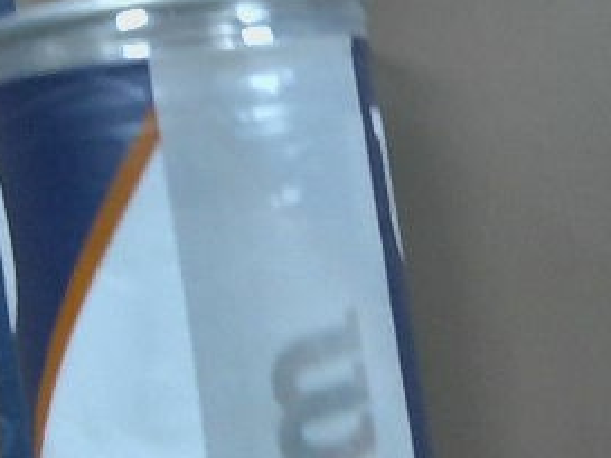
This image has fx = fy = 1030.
The real-world distance between the spot at 157,173 and the spot at 274,358 is approximately 3.8 centimeters.
The estimated depth of the spot at 157,173 from the camera is 17.4 centimeters.
The 3D distance between the spot at 386,405 and the spot at 16,54 comes to 9.2 centimeters.
The depth of the spot at 386,405 is 19.4 centimeters.
The Euclidean distance from the spot at 462,186 to the spot at 323,103 measures 8.0 centimeters.
Judging by eye, the spot at 16,54 is 18.0 centimeters from the camera.
Looking through the camera, the spot at 274,358 is about 18.2 centimeters away.
The spot at 462,186 is at a depth of 25.6 centimeters.
